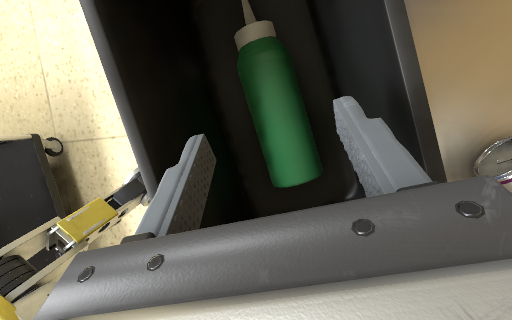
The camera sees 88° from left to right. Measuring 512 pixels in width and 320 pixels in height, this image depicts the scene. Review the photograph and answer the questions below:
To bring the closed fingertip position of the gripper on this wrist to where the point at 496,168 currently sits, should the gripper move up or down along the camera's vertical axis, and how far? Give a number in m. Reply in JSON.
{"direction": "down", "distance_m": 0.024}

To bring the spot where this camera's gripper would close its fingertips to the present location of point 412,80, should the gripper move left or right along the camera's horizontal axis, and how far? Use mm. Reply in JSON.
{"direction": "right", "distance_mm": 73}

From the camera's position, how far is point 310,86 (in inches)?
11.61

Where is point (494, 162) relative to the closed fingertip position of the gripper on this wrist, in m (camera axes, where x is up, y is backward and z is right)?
(-0.018, -0.104, 0.222)

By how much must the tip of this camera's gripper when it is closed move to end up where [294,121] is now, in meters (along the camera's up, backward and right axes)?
(0.021, -0.101, 0.029)

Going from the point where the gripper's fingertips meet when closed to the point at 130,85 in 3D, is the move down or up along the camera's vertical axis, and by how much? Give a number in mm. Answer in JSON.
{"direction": "up", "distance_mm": 32}

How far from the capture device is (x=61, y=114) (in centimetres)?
136.5

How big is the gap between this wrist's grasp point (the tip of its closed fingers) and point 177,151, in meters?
0.09

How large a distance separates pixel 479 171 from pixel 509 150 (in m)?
0.03

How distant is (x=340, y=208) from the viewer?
6.3 cm

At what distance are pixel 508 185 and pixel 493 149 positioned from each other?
5.3 cm

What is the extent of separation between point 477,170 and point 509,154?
0.03m

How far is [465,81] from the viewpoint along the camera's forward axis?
0.896 feet

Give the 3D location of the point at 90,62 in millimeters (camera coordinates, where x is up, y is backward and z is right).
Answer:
(477, -1296, -810)

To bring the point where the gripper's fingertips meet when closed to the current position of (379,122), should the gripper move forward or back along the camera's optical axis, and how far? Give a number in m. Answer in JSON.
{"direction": "back", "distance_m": 0.043}

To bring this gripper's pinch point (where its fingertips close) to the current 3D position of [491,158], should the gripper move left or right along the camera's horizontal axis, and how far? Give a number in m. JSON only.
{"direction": "right", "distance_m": 0.226}

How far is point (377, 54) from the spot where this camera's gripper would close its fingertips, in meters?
0.08

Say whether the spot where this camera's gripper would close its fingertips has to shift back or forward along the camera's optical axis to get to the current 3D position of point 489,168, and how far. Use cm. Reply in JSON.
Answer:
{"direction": "forward", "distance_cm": 10.4}

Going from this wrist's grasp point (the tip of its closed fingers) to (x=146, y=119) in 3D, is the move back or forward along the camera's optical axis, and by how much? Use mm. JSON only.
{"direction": "forward", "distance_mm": 26}

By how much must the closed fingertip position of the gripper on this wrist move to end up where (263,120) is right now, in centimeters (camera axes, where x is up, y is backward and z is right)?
(2.2, -10.6, -0.1)
